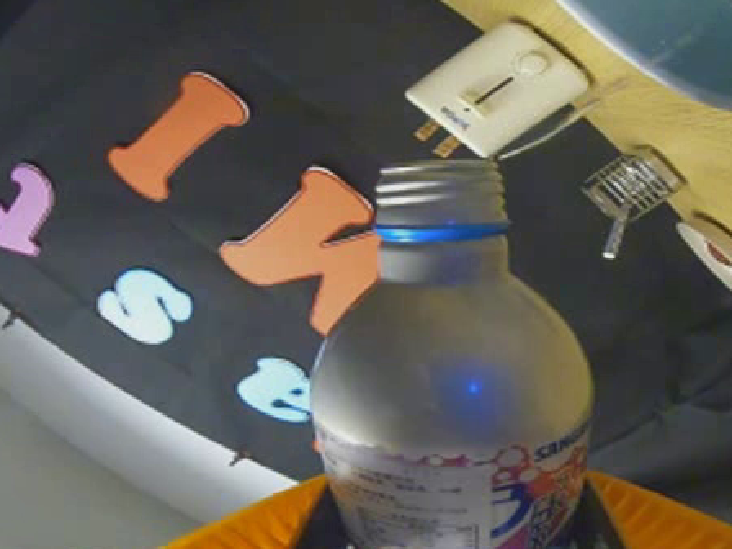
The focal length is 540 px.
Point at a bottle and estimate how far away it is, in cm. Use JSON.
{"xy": [455, 391], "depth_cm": 9.5}
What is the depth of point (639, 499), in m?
0.117
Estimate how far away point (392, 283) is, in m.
0.107
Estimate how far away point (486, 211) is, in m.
0.102
